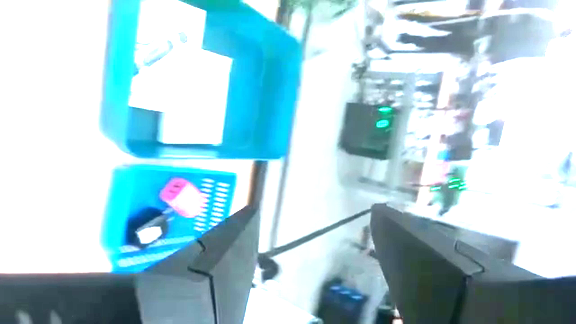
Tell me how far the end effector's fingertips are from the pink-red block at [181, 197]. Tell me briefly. 28.5 centimetres.
